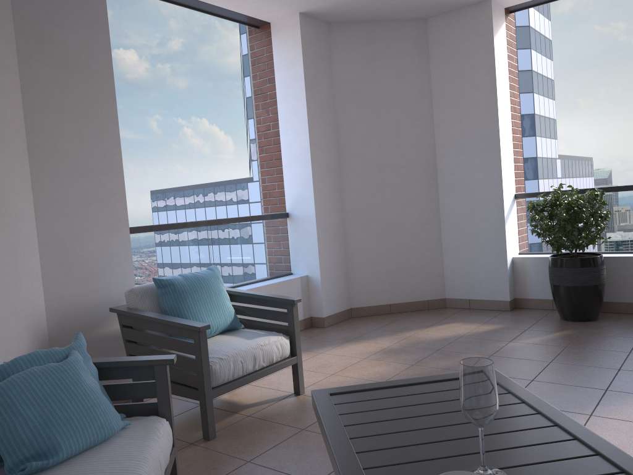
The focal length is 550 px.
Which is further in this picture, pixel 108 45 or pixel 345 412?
pixel 108 45

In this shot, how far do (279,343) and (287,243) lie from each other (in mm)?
2117

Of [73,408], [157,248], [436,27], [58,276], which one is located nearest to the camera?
[73,408]

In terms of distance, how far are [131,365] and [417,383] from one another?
1.10 meters

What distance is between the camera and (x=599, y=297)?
4531mm

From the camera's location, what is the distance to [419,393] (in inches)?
75.3

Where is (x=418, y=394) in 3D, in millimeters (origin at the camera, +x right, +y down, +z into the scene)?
(355, 547, 1912)

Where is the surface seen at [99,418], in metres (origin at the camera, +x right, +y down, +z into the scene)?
(-0.73, 0.61, 1.83)

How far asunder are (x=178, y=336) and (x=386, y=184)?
2.97 metres

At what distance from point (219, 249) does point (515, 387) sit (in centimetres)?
313

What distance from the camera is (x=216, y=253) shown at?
4.57m

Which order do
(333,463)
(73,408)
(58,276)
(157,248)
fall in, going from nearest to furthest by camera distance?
(333,463) → (73,408) → (58,276) → (157,248)

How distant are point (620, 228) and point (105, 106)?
434 cm

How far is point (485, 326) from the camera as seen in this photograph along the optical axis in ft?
15.4

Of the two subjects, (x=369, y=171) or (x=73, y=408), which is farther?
(x=369, y=171)

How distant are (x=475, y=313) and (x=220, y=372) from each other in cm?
310

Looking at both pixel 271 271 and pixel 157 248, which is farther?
pixel 271 271

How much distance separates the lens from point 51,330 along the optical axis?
3.13 meters

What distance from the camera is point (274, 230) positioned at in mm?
5136

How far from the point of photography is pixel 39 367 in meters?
1.85

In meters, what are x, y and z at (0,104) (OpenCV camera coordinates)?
(-1.59, -0.67, 2.75)

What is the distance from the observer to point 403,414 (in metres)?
1.74

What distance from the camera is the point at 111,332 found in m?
3.42
